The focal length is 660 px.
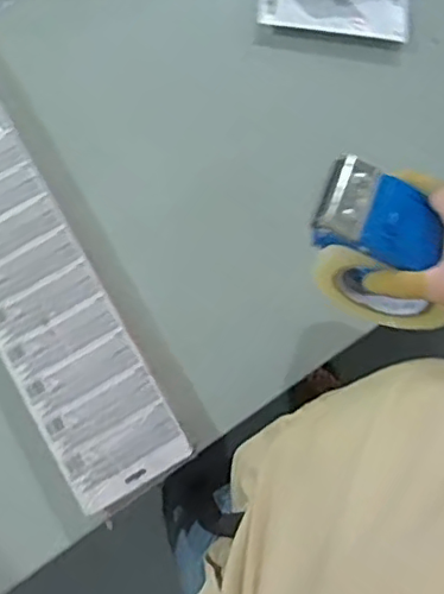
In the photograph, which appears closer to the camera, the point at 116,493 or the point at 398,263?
the point at 398,263

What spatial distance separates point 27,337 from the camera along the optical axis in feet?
2.029

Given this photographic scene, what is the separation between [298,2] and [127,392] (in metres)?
0.449

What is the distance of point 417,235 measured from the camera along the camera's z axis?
500mm

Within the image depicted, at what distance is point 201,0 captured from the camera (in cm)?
71.2

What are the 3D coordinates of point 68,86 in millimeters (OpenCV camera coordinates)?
(-167, -228, 695)

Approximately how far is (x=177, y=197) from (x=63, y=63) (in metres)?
0.191

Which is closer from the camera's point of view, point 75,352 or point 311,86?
point 75,352

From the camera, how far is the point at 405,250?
0.499 metres

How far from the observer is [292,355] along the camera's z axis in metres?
0.691

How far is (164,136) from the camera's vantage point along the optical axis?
2.385ft

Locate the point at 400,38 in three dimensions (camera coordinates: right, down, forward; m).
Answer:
(0.193, -0.278, 0.705)

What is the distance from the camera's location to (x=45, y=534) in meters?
0.641

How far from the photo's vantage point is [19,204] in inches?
24.96

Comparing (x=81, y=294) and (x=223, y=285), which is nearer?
(x=81, y=294)

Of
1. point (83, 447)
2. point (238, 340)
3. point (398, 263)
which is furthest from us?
point (238, 340)

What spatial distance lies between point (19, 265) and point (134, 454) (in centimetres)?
20.9

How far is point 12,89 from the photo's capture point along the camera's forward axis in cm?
68.1

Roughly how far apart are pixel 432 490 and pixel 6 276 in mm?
443

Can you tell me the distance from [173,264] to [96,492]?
0.792ft

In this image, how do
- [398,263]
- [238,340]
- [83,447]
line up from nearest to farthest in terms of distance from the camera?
[398,263]
[83,447]
[238,340]

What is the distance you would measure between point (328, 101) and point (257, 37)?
0.359 feet

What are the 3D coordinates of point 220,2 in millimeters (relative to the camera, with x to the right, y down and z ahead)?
(-2, -326, 713)
